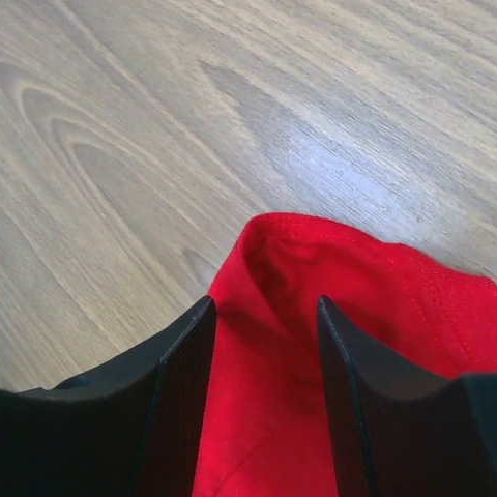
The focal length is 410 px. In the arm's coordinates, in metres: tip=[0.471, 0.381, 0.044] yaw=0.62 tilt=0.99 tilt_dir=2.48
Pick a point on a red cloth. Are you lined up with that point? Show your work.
Red cloth: at (446, 318)
Spot straight below the gripper: (277, 302)
Error right in the image ≈ 0.062 m
Error up in the image ≈ -0.004 m
Image right, in the arm's axes = (cos(yaw), sin(yaw)) = (cos(0.62), sin(0.62)) = (0.814, 0.581)
Image up, in the arm's axes = (-sin(yaw), cos(yaw)) = (-0.581, 0.814)
Move = error right · image right + error up · image up = 0.062 · (0.814, 0.581) + (-0.004) · (-0.581, 0.814) = (0.053, 0.033) m
Target = tip + move = (0.471, 0.381) + (0.053, 0.033) = (0.524, 0.414) m
Distance to move = √(0.053² + 0.033²) = 0.062 m
Lined up (within 0.02 m)? 0.062 ≥ 0.02, so no
